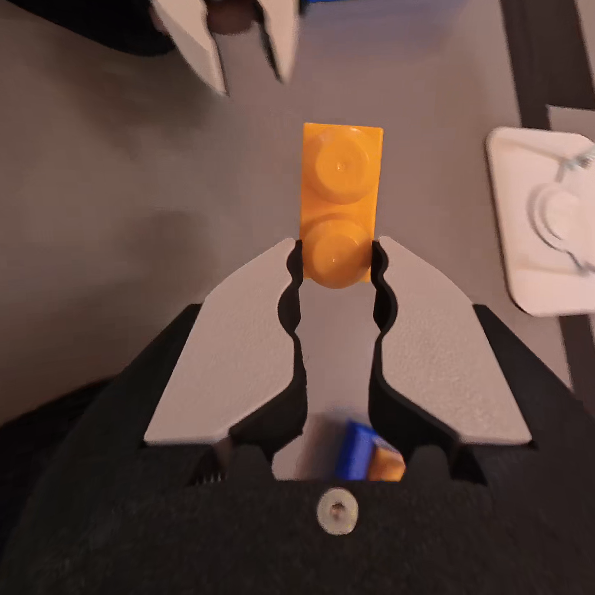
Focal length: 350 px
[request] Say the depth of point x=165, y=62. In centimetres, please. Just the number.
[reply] 33.7
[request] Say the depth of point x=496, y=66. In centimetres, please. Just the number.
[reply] 39.0
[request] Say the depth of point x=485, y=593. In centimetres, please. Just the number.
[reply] 4.3
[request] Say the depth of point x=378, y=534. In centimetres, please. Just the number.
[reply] 4.9
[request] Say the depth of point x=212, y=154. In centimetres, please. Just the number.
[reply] 33.3
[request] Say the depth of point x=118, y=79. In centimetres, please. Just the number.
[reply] 32.9
